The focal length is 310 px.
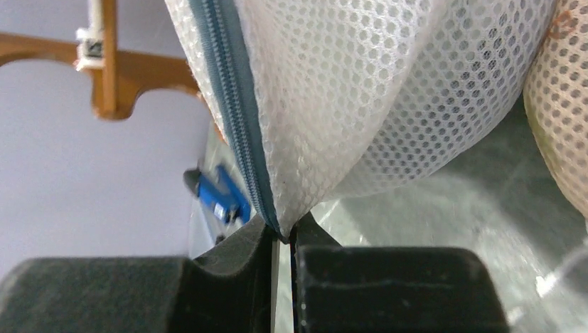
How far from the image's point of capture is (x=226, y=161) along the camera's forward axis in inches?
19.49

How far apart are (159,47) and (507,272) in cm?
52.7

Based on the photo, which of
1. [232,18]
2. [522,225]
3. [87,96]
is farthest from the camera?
[87,96]

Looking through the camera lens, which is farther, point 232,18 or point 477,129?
point 477,129

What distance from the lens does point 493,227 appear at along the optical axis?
145 millimetres

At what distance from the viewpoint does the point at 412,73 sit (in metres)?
0.091

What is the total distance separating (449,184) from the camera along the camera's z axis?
16.4 centimetres

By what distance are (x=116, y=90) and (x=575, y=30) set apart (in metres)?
0.371

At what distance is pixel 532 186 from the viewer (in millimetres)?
130

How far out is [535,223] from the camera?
130mm

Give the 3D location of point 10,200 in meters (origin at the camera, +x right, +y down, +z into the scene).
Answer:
(-0.493, 0.059, 0.541)

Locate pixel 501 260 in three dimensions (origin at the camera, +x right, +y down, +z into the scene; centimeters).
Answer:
(9.7, 4.4, 14.2)

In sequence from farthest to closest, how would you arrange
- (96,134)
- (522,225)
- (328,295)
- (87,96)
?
(96,134), (87,96), (522,225), (328,295)

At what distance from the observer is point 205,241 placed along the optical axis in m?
0.606

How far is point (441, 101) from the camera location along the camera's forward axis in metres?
0.093

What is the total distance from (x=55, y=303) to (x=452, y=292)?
40 mm

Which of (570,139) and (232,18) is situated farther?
(570,139)

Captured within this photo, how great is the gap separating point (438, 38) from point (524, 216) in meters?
0.095

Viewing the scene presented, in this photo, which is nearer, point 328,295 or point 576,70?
point 328,295

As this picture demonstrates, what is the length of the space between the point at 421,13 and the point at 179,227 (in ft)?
2.460

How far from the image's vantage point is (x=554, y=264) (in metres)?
0.124

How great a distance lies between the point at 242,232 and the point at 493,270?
0.126 m

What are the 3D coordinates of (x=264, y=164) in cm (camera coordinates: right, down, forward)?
(-0.8, -0.1, 8.3)
